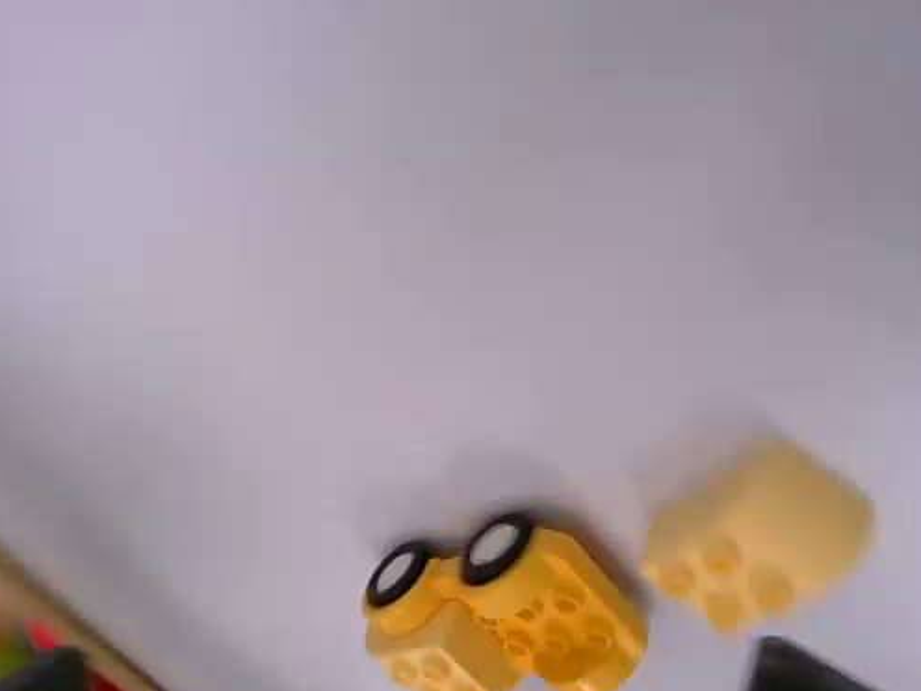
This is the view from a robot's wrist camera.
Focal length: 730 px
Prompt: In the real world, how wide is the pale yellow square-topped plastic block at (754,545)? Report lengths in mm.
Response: 37 millimeters

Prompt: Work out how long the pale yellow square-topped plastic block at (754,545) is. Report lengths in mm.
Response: 54 millimeters

